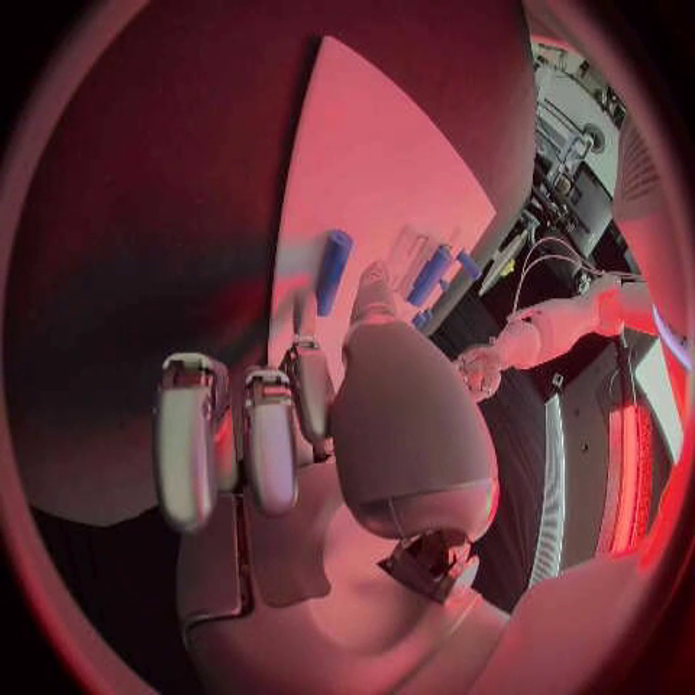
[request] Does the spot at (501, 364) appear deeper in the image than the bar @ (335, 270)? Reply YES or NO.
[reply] YES
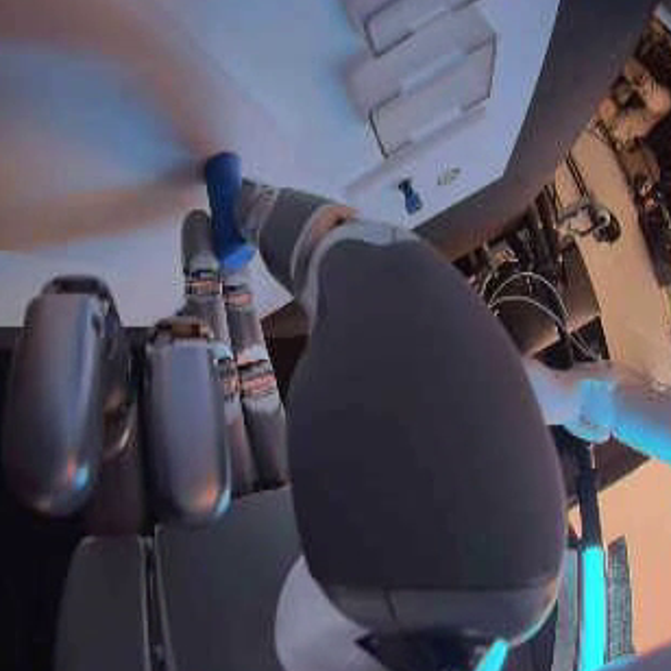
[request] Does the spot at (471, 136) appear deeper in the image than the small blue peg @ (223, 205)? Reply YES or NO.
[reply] YES
